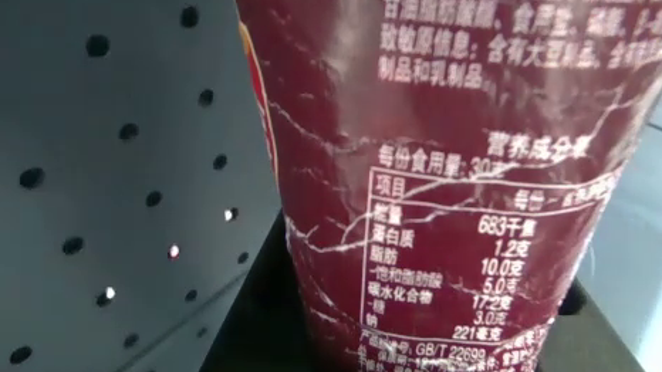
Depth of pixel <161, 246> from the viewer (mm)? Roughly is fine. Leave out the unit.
160

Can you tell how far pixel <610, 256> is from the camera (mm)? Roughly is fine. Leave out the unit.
298

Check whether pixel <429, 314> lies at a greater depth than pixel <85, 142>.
no

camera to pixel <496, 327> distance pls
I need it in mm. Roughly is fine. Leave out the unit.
63

